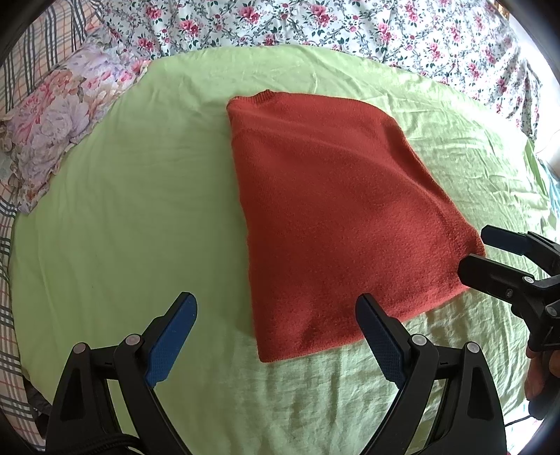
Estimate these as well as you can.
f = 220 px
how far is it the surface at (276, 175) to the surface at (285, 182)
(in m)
0.010 metres
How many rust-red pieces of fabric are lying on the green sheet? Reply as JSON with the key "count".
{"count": 1}
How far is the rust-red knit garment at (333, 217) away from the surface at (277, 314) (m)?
0.082 metres
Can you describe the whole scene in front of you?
A rust-red piece of fabric is spread out on a light green sheet, with floral fabric along the top and striped or checked fabric at the left. Black gripper parts with dark blue tips reach in from the bottom, and another black mechanical part comes in from the right, where part of a person's hand is also visible.
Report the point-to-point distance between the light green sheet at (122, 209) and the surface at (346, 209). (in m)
0.244 metres
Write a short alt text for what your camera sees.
A rust-red piece of fabric lies on a light green sheet, with black gripper parts reaching in from the edges.
